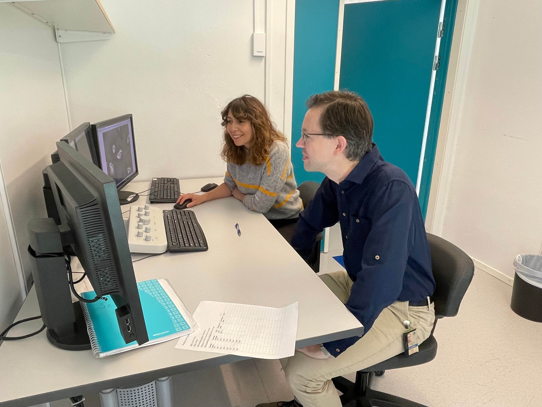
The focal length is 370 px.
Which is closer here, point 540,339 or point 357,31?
point 540,339

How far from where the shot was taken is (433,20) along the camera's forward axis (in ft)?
9.42

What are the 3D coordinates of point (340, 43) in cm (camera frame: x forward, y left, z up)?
(258, -48, 111)

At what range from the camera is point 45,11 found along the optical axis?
4.96 feet

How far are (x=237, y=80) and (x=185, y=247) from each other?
1.42 m

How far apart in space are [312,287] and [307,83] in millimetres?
1836

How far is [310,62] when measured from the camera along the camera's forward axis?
2.56 meters

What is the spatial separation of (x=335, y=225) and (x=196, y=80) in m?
1.70

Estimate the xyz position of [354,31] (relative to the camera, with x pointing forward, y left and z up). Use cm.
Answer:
(289, -65, 133)

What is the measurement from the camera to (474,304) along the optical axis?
2393mm

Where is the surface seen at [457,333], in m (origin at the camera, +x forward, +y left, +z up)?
(2.11, -1.05, -0.74)

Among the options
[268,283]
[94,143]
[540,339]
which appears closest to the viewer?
[268,283]

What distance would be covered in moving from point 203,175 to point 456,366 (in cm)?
183

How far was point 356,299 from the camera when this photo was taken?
43.9 inches

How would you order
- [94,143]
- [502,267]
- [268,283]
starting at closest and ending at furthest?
[268,283], [94,143], [502,267]

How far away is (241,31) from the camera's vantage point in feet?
7.59

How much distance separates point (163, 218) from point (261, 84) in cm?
127

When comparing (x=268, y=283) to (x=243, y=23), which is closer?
(x=268, y=283)

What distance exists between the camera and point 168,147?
2389 mm

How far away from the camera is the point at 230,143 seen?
1.95m

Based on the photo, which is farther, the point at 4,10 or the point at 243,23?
the point at 243,23

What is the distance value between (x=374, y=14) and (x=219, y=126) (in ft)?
4.99

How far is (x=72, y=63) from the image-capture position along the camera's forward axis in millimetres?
2086
